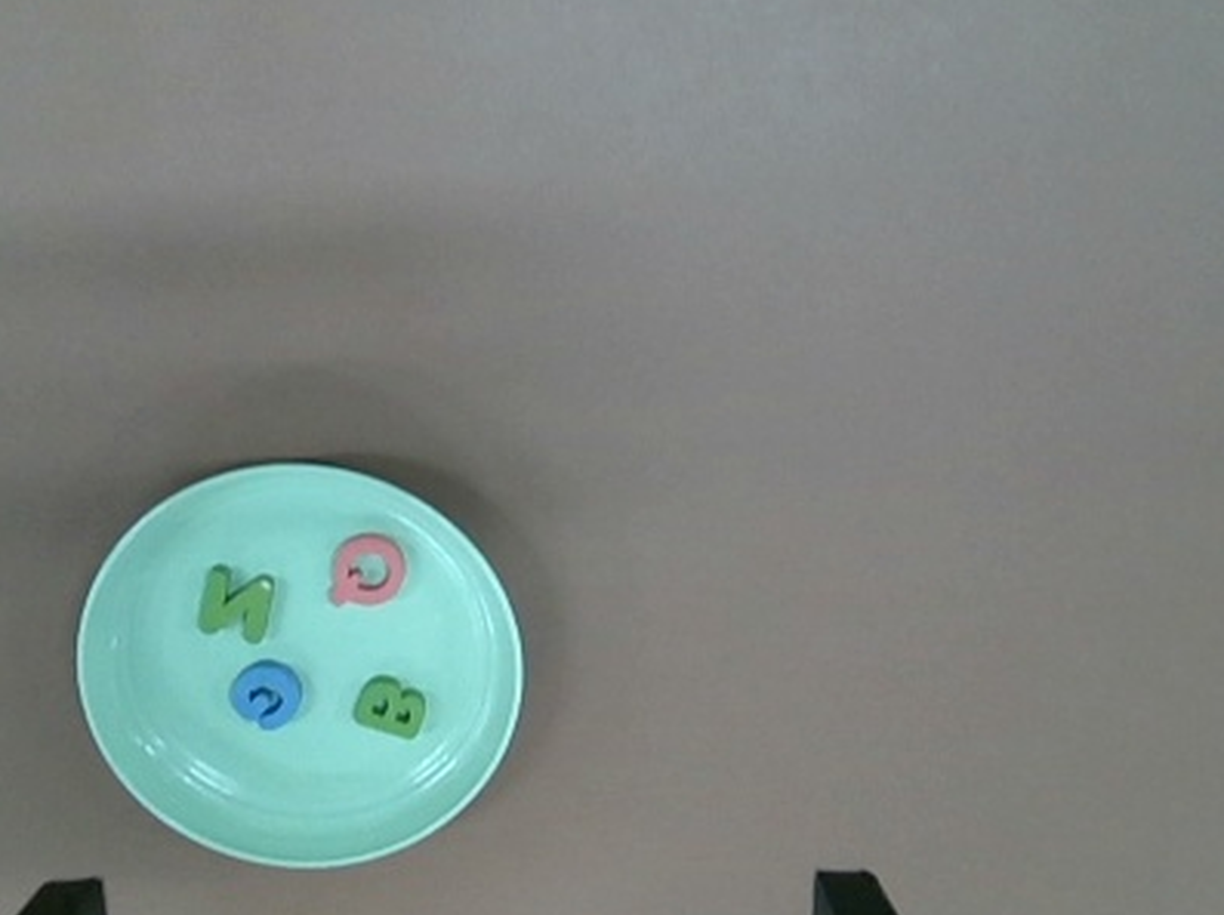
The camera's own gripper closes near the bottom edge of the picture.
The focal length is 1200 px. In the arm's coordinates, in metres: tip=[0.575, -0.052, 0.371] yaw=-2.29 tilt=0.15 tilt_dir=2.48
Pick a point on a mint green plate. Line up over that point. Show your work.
Mint green plate: at (164, 750)
Going straight down, the gripper lands at: (499, 376)
Error right in the image ≈ -0.159 m
Error up in the image ≈ -0.174 m
Image right, in the arm's axes = (cos(yaw), sin(yaw)) = (cos(-2.29), sin(-2.29)) = (-0.659, -0.752)
Image up, in the arm's axes = (-sin(yaw), cos(yaw)) = (0.752, -0.659)
Move = error right × image right + error up × image up = -0.159 × (-0.659, -0.752) + (-0.174) × (0.752, -0.659) = (-0.026, 0.234) m
New position = tip + move = (0.575, -0.052) + (-0.026, 0.234) = (0.549, 0.182) m
Distance to move = √((-0.026)² + 0.234²) = 0.235 m
Lined up to begin with (within 0.02 m)? 0.235 ≥ 0.02, so no
